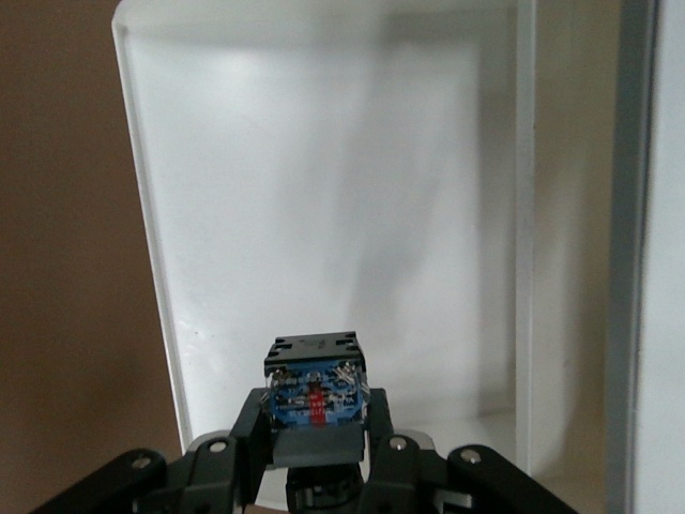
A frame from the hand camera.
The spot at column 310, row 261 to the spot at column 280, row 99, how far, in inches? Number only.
3.7
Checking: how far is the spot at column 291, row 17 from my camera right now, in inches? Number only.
8.6
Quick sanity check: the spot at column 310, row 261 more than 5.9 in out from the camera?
yes
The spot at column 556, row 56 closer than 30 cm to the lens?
yes
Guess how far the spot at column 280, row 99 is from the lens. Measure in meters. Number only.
0.230
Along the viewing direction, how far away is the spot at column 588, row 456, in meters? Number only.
0.192
